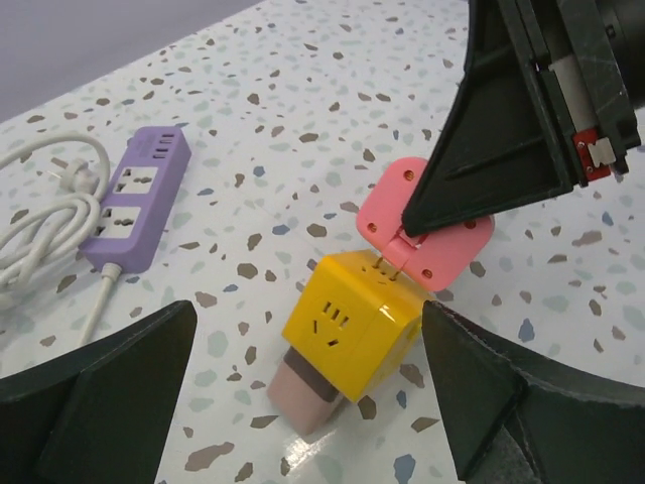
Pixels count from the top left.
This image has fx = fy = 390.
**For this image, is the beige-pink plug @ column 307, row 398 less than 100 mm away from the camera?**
No

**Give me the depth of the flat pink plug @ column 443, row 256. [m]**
0.203 m

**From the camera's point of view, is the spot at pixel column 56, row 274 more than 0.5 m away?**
No

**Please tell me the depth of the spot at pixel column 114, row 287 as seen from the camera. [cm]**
32.3 cm

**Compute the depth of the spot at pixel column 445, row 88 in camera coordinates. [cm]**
47.8 cm

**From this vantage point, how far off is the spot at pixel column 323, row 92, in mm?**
479 mm

